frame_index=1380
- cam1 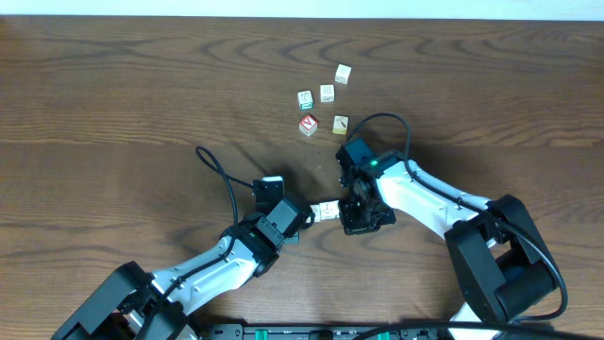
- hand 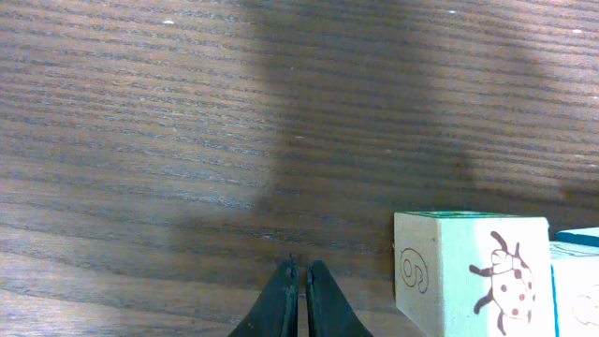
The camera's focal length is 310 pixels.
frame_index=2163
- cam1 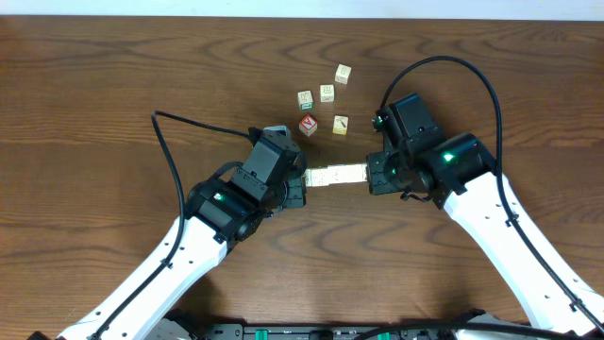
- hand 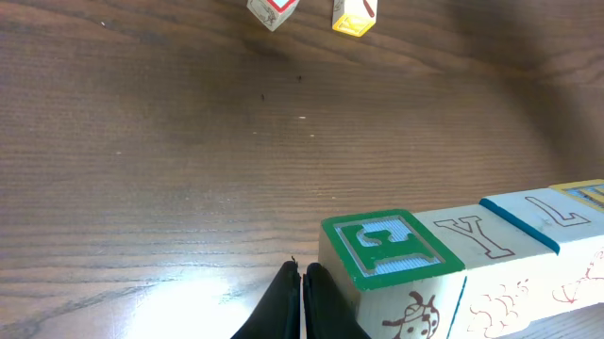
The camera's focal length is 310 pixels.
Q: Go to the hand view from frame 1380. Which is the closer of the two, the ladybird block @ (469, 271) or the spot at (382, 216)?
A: Between the ladybird block @ (469, 271) and the spot at (382, 216), the one more in the foreground is the ladybird block @ (469, 271).
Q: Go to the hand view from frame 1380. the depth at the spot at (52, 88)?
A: The camera is separated from the spot at (52, 88) by 9.5 centimeters.
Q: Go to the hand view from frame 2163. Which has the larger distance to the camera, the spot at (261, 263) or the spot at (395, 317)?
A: Looking at the spot at (261, 263) and the spot at (395, 317), the one further back is the spot at (261, 263).
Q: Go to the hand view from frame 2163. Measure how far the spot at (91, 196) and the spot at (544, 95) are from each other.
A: Measured point to point, the spot at (91, 196) and the spot at (544, 95) are 47.8 centimeters apart.
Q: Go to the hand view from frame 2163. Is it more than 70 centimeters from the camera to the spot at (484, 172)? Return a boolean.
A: False
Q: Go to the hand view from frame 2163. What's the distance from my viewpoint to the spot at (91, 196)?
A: The camera is separated from the spot at (91, 196) by 21.3 centimeters.
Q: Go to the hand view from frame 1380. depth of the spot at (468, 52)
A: The range from the camera to the spot at (468, 52) is 11.1 centimeters.
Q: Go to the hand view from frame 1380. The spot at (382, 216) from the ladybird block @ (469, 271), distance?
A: Straight-line distance, the spot at (382, 216) to the ladybird block @ (469, 271): 3.3 centimeters.
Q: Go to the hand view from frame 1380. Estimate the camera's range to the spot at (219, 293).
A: Looking through the camera, the spot at (219, 293) is about 9.5 centimeters away.
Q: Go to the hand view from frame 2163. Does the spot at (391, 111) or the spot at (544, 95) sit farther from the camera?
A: Of the two, the spot at (391, 111) and the spot at (544, 95), the farther is the spot at (544, 95).
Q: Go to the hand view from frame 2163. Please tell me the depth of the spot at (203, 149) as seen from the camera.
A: The depth of the spot at (203, 149) is 23.8 centimeters.
